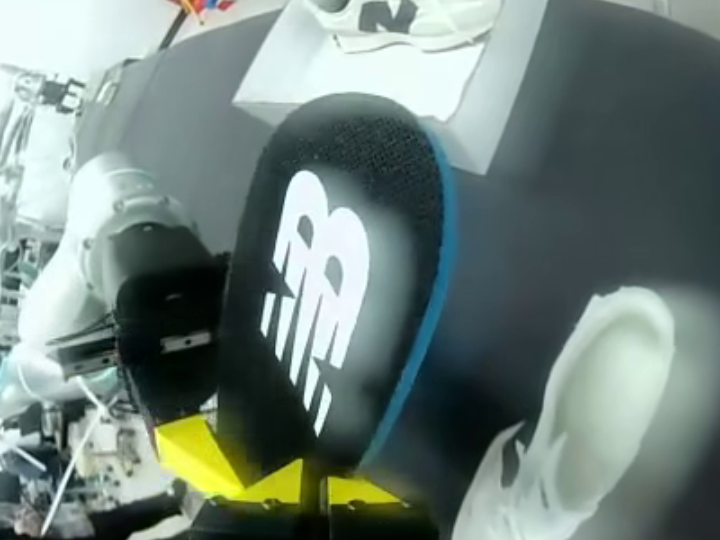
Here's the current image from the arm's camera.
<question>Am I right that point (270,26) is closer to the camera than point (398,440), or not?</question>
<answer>no</answer>
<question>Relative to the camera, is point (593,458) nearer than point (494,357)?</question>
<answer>yes</answer>
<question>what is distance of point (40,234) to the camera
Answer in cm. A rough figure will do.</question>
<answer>272 cm</answer>
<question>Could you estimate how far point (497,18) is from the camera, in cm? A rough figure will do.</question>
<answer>29 cm</answer>
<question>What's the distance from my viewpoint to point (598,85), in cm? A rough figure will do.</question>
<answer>31 cm</answer>
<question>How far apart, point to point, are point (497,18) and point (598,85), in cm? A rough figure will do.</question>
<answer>13 cm</answer>
